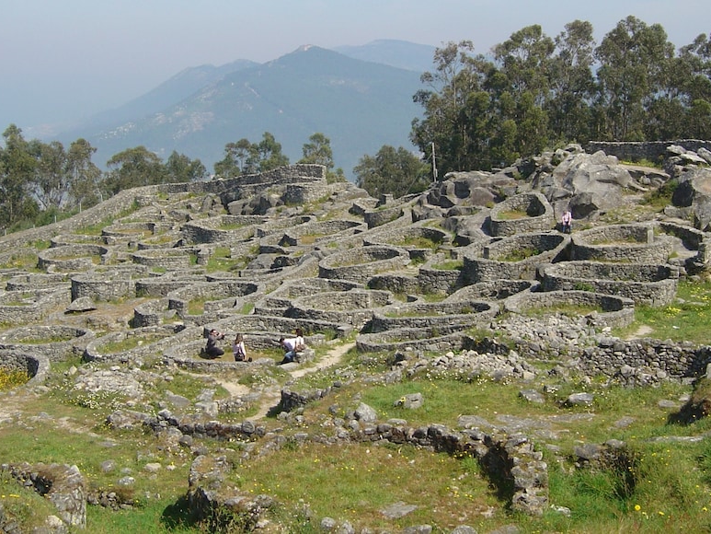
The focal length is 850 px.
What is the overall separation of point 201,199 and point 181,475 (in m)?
48.0

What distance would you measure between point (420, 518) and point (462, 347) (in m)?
11.0

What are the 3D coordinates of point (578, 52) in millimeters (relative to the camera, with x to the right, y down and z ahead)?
(19917, -19245, 77025)

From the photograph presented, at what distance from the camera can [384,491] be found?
15105 millimetres

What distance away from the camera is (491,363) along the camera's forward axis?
72.7 feet

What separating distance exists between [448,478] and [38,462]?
8829mm

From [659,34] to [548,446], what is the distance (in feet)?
213

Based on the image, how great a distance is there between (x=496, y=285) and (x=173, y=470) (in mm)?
16631

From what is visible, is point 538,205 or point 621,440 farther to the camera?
point 538,205

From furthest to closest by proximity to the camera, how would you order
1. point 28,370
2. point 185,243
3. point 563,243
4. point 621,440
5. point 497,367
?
1. point 185,243
2. point 563,243
3. point 28,370
4. point 497,367
5. point 621,440

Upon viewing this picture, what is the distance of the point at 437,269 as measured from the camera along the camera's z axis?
35.0m

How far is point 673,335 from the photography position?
23888mm

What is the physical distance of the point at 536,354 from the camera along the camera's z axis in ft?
74.3

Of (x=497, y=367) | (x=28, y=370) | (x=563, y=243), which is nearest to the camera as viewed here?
(x=497, y=367)

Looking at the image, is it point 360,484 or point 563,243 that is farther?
point 563,243

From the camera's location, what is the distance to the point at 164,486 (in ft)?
56.2

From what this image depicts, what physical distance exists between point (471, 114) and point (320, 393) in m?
52.7

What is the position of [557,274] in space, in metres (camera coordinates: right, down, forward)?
(7.22, 0.28, 30.67)

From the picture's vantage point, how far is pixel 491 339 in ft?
77.5

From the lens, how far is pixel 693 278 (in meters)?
30.0

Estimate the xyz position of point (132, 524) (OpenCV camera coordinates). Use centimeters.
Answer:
(-417, 481, 1575)

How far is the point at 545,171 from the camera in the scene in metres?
46.1

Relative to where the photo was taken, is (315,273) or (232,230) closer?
(315,273)
